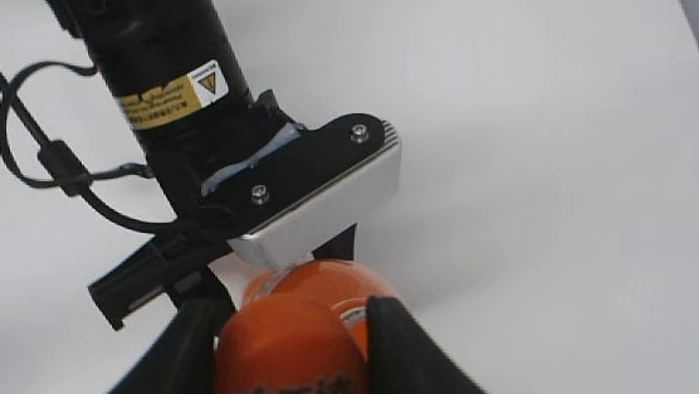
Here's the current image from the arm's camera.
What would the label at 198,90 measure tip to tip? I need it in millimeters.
Around 44 millimeters

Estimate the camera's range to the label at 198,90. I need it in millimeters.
Around 255 millimeters

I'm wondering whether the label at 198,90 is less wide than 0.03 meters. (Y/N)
Y

